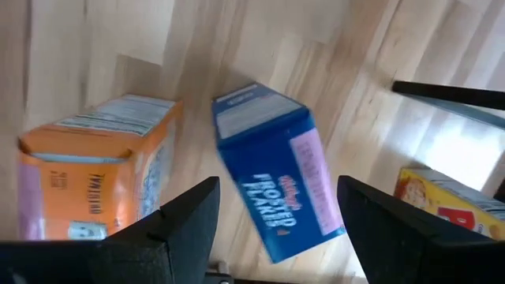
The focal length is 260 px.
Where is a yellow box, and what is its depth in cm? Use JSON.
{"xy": [446, 200], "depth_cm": 22.6}
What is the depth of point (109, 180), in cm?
9.6
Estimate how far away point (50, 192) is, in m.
0.09
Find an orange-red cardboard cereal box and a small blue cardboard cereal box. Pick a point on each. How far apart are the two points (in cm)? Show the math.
Orange-red cardboard cereal box: pixel (99, 177), depth ≈ 9.4 cm
Small blue cardboard cereal box: pixel (276, 169), depth ≈ 11.0 cm
Difference across the image ≈ 6.7 cm
Depth difference = 11.0 − 9.4 = 1.6 cm
Straight-line distance = √(difference across the image² + depth difference²) = √(6.7² + 1.6²) = 6.9 cm
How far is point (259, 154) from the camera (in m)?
0.11
